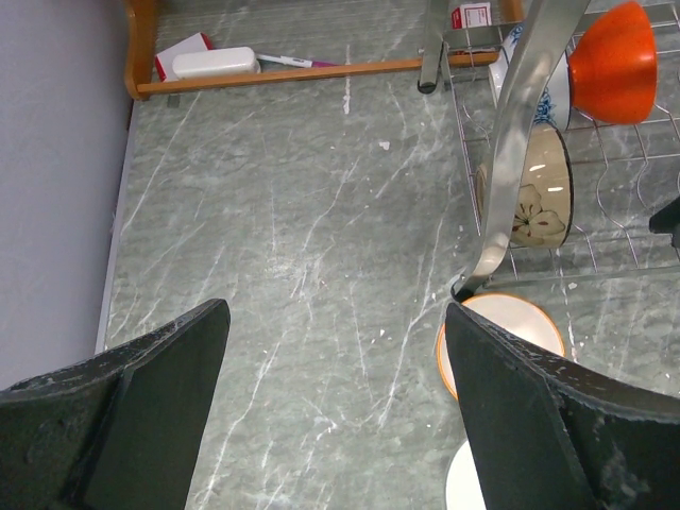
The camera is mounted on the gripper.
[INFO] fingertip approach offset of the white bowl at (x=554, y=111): 26.4 cm
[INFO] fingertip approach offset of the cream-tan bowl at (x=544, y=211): 16.3 cm
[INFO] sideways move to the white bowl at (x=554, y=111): 19.1 cm right
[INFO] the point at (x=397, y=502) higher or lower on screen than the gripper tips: lower
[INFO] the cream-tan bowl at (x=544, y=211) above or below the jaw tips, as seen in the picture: above
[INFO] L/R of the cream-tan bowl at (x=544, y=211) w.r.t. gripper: right
